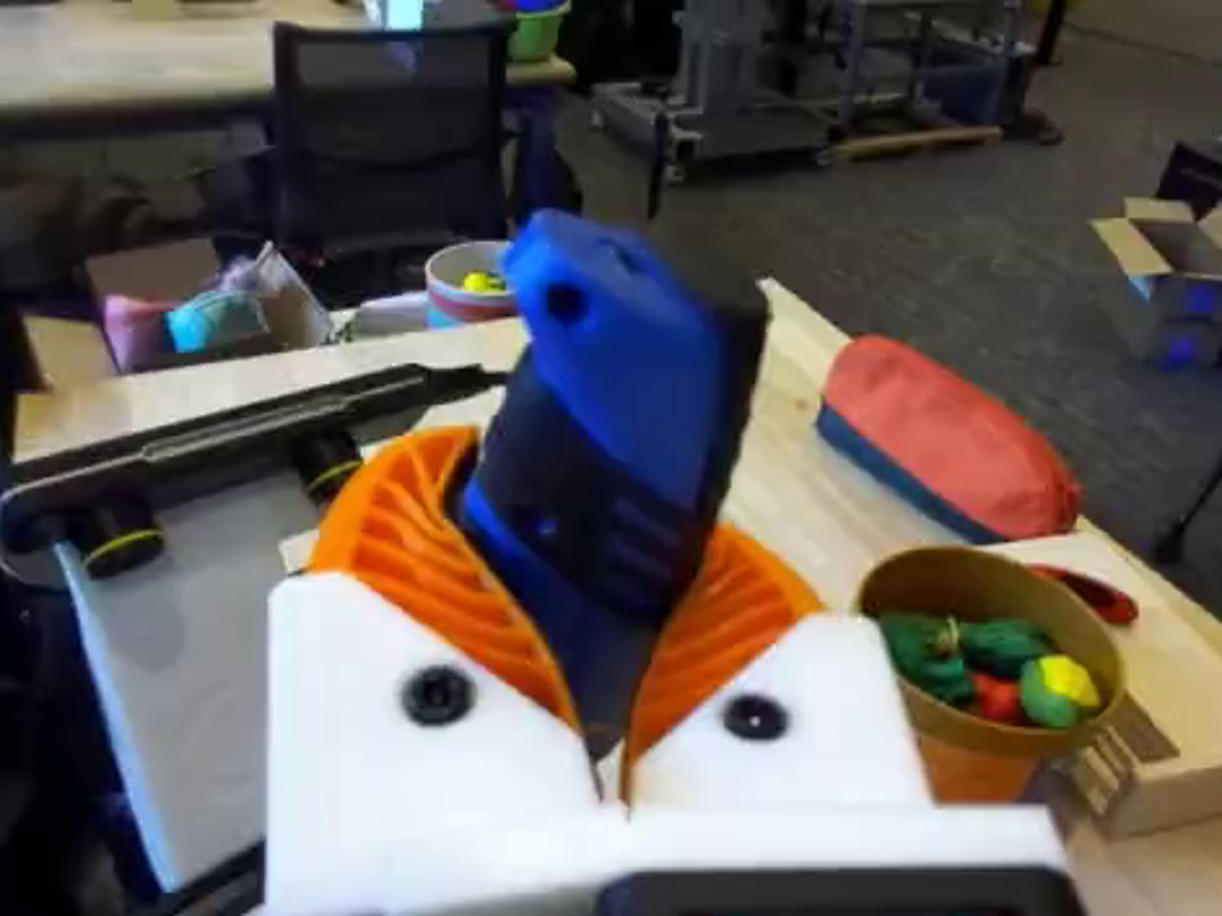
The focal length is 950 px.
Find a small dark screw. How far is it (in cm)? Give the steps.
Position in the image: (437, 688)
Edges: (403, 695), (473, 695)
Size in pixels = 473 − 403 = 70 px
True size ≈ 1.0 cm
Distance = focal length × true size ÷ size in pixels = 950 × 1.0 ÷ 70 = 13.6 cm
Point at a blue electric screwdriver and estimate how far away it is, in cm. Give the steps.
Position in the image: (608, 450)
Edges: (477, 462), (716, 513)
Size in pixels = √((716 − 477)² + (513 − 462)²) = 244 px
True size ≈ 4.3 cm
Distance = focal length × true size ÷ size in pixels = 950 × 4.3 ÷ 244 = 16.7 cm
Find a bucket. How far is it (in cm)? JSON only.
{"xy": [460, 307], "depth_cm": 100.6}
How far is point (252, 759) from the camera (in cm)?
27.4
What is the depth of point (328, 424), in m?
0.285
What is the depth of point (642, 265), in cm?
14.8
